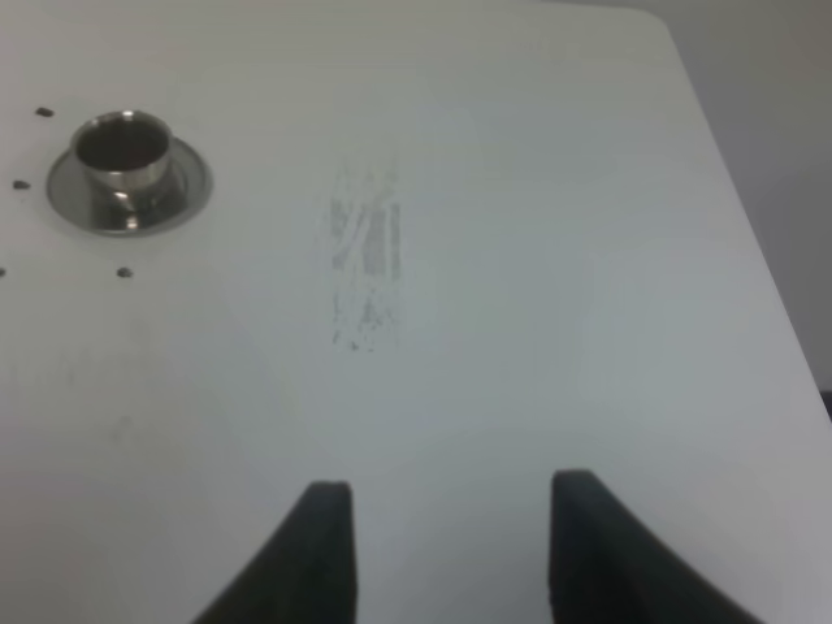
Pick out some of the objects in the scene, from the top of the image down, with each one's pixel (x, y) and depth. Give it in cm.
- metal cup: [128, 152], 47.5 cm
- metal saucer: [185, 190], 49.3 cm

